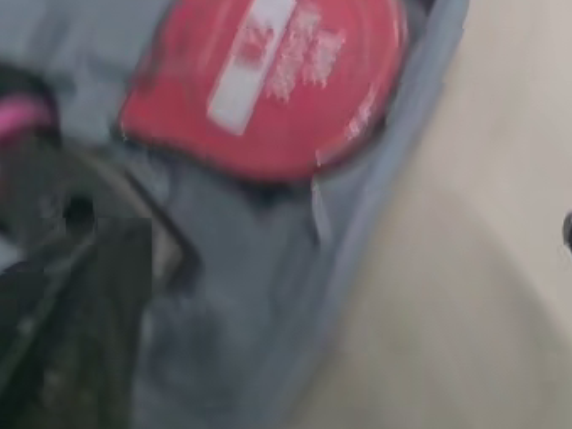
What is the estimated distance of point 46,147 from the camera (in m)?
0.136

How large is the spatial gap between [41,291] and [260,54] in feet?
0.278

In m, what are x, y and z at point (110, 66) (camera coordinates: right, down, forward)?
(-0.041, -0.034, 0.154)

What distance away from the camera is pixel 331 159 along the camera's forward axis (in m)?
0.133

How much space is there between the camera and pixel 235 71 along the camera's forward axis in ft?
0.463

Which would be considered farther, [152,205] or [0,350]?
[152,205]

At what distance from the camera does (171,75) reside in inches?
5.79

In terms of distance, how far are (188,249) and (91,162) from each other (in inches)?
1.08

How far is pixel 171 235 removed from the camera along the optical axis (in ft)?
0.447

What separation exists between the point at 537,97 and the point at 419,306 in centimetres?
5.3

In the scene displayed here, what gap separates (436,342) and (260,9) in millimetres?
80

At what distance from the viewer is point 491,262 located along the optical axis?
140 mm

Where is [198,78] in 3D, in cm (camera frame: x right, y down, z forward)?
(-1.9, -3.0, 14.4)

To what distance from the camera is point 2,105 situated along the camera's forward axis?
142 mm

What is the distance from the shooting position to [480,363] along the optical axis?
13.8 centimetres

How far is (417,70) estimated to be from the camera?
5.41 inches

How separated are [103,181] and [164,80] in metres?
0.031

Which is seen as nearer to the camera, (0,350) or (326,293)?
(0,350)

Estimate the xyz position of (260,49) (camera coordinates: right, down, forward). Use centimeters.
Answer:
(-0.6, -3.5, 14.0)

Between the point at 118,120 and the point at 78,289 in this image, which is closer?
the point at 78,289

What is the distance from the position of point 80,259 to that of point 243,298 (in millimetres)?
69
